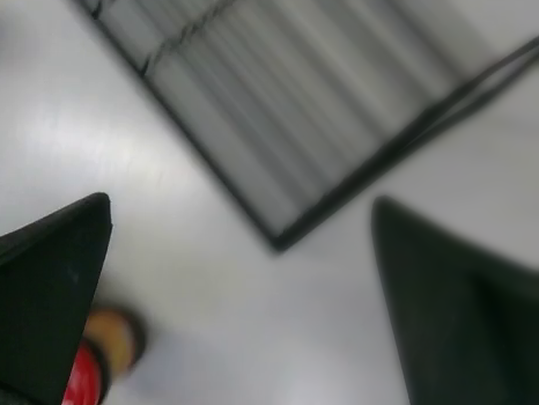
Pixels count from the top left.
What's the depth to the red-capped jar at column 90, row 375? 30.2 centimeters
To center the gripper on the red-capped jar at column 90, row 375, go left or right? left
